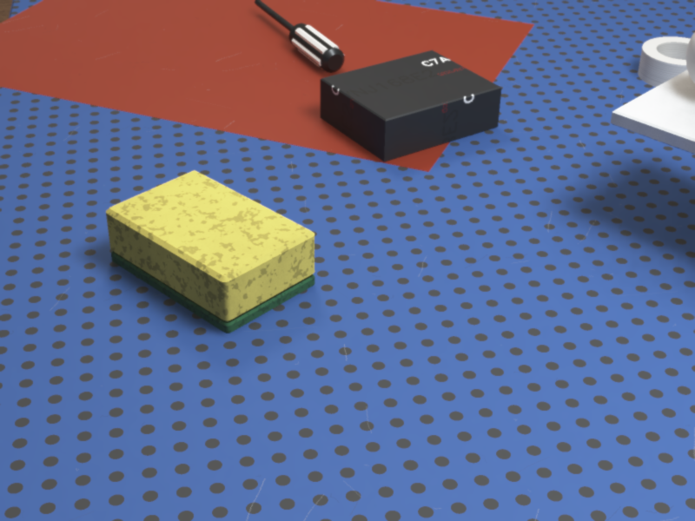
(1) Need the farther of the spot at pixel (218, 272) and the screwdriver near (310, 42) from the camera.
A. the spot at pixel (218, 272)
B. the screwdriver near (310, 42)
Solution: B
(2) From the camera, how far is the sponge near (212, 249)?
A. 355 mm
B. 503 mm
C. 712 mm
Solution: B
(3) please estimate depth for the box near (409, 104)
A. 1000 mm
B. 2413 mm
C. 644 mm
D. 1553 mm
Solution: C
